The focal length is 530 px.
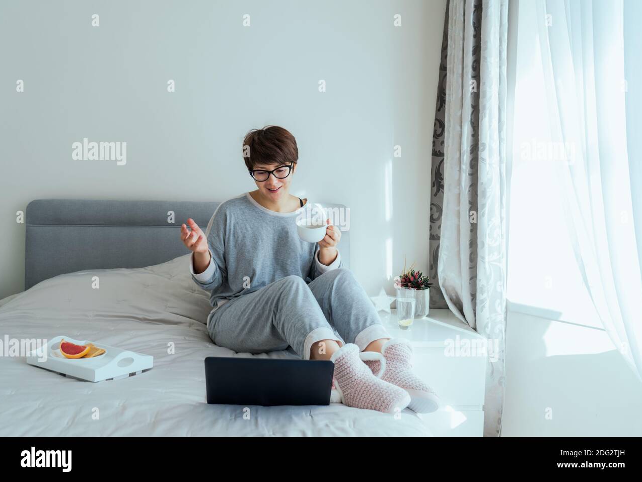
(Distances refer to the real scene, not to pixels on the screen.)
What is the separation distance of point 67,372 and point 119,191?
127 centimetres

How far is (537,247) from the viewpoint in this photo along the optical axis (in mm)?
2231

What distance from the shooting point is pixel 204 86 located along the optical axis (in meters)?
2.54

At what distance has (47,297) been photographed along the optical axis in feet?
6.99

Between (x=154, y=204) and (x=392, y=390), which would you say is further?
(x=154, y=204)

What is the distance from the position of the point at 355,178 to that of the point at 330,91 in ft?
1.46

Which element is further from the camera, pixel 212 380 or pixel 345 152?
pixel 345 152

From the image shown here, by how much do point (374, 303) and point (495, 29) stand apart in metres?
1.29

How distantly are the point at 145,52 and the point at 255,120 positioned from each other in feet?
1.98

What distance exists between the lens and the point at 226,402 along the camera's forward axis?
1260 mm

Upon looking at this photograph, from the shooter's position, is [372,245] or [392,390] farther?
[372,245]

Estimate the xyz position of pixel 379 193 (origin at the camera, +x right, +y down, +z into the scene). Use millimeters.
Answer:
(295, -238, 2636)

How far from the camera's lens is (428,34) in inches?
102

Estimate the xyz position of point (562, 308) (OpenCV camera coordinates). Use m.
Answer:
(0.95, 0.26, 2.06)

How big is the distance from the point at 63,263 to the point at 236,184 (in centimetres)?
88

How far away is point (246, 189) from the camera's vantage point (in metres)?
2.59

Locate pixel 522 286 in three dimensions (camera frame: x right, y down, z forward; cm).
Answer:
(87, 20, 228)

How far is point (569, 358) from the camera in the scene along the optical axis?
2.00 metres

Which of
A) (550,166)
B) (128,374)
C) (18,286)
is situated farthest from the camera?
(18,286)

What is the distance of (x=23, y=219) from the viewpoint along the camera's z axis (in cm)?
254

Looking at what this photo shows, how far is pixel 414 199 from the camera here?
2651 mm

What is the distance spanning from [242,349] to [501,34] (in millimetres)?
1647

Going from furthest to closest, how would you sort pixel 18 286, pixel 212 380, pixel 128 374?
pixel 18 286 → pixel 128 374 → pixel 212 380
